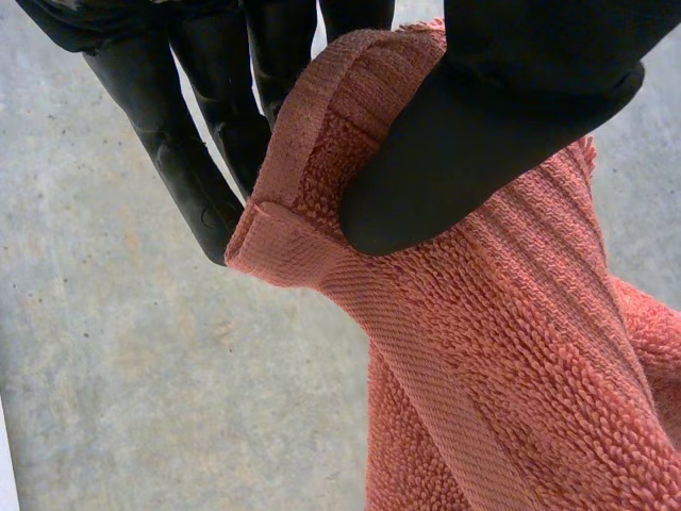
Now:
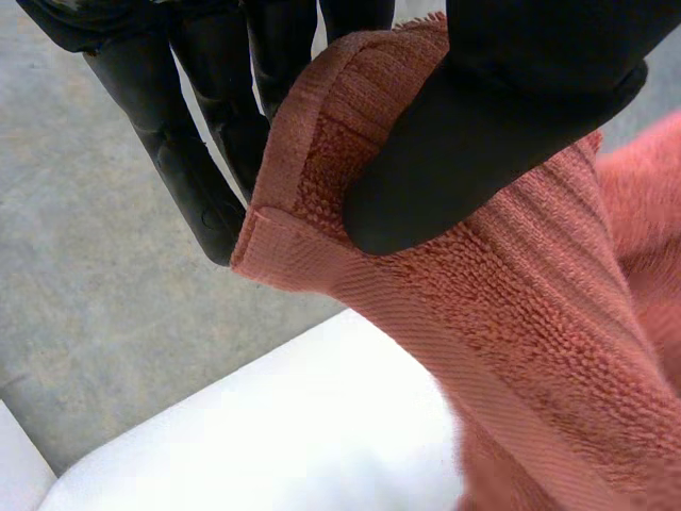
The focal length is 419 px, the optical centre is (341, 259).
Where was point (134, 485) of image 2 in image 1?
out of view
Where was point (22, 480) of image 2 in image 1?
out of view
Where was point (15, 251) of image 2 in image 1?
[99, 461]
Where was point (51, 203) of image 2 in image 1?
[140, 419]
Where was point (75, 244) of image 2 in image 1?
[149, 459]
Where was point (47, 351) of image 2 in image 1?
out of view
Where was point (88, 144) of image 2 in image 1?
[182, 368]
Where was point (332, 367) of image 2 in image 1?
out of view
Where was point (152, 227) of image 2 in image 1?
[219, 448]
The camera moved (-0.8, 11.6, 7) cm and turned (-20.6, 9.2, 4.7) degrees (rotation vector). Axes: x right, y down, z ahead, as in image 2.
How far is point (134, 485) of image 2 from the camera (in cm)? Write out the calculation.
Match in image 1: out of view, so can't triangulate
Depth ≈ 43.6 cm
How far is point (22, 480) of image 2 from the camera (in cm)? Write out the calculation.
Match in image 1: out of view, so can't triangulate
Depth ≈ 49.6 cm
